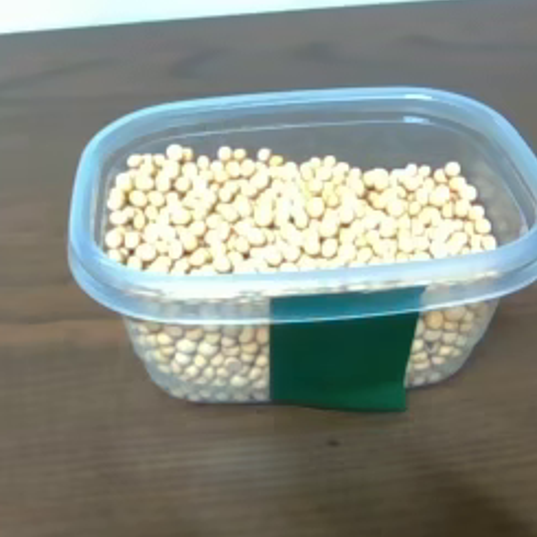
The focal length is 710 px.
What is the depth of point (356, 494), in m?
0.237
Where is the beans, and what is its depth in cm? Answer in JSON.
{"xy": [294, 207], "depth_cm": 26.7}
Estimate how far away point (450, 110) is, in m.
0.275
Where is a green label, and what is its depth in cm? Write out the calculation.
Position in the image: (343, 360)
Endpoints: (270, 349), (410, 349)
Apparent span = 410 - 270 = 140 px
Real span: about 4.6 cm
Depth = focal length * real span / apparent span = 710 * 4.6 / 140 = 23.3 cm
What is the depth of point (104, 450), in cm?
25.5
